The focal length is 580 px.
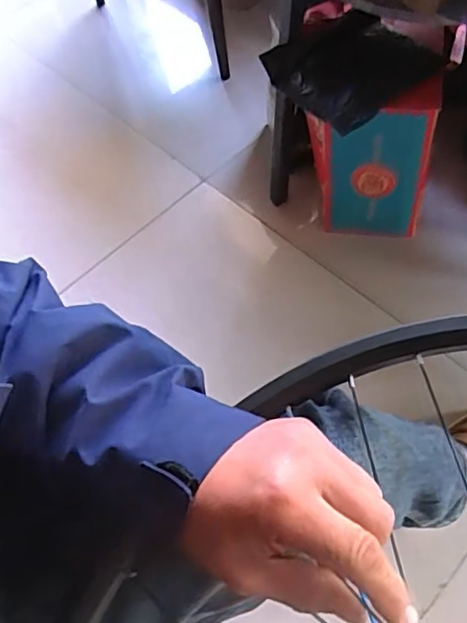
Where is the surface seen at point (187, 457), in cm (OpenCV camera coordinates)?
(-2.2, 7.7, 31.7)

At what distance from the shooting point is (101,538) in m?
0.382

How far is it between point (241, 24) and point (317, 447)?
4.449 feet

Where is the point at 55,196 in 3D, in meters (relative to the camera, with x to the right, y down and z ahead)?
(-0.374, -0.251, 1.334)

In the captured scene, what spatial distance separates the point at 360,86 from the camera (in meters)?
0.811

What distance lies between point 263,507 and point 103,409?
115 millimetres

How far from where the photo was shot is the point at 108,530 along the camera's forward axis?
38.0 cm

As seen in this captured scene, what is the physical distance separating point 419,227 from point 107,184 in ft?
2.240

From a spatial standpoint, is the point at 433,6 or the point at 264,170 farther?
the point at 264,170

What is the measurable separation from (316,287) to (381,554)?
2.830ft

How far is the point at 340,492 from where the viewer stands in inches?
11.44

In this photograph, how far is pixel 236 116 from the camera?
1.280m

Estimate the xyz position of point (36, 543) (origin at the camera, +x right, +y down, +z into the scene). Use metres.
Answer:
(-0.121, 0.148, 0.396)

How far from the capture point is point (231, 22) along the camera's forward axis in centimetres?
145.1

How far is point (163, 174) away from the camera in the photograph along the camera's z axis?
1.238 m

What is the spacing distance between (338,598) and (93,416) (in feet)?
0.548

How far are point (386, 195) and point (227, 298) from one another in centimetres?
38.7

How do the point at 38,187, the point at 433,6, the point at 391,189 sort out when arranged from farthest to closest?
the point at 38,187 → the point at 391,189 → the point at 433,6

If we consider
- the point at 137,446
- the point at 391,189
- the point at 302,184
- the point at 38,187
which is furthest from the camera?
the point at 38,187

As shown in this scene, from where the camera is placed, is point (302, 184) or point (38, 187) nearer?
point (302, 184)

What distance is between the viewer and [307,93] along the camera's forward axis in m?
0.809

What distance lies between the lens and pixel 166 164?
1.257 metres

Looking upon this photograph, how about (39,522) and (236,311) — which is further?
(236,311)
